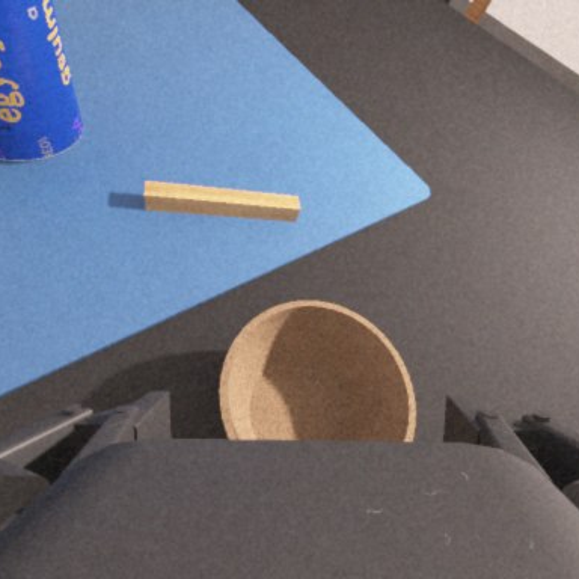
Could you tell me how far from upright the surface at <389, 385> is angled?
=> 15°
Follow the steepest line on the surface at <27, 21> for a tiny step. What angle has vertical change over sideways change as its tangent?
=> 90°
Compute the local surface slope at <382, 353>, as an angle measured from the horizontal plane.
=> 79°
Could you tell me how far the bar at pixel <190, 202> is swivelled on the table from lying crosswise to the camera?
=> 8°
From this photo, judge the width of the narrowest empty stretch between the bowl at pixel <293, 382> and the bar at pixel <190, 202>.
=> 4 in
